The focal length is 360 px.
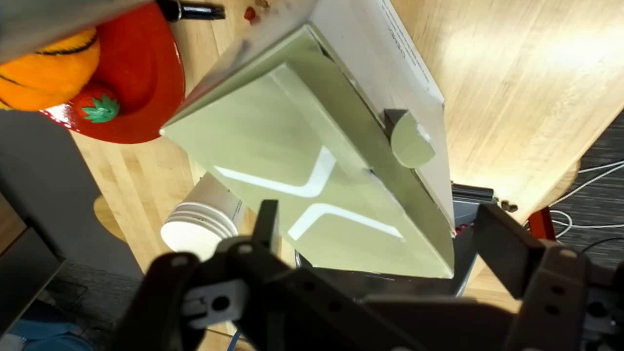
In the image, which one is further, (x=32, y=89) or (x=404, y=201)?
(x=32, y=89)

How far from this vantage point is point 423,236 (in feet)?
0.624

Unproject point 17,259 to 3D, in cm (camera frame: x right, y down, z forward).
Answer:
(-230.3, 65.5, 279.8)

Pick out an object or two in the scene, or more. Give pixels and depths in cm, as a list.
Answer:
- green lid (292,151): 18.5 cm

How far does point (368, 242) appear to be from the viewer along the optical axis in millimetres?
220

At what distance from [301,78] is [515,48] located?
8.61 inches

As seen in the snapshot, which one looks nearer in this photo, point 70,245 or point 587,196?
point 587,196

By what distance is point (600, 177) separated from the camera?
4.692 feet

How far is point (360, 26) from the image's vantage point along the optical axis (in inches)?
7.92

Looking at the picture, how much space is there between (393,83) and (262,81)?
3.54 inches

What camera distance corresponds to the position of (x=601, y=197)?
4.890 feet

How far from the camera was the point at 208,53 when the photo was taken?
1.144ft

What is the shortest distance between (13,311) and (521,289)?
377.1 cm

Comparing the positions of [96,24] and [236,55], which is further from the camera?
[236,55]

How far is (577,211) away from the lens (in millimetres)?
1569

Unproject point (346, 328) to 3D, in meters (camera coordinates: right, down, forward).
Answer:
(0.007, 0.032, 0.075)

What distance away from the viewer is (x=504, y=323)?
87mm

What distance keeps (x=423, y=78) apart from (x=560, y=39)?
103mm
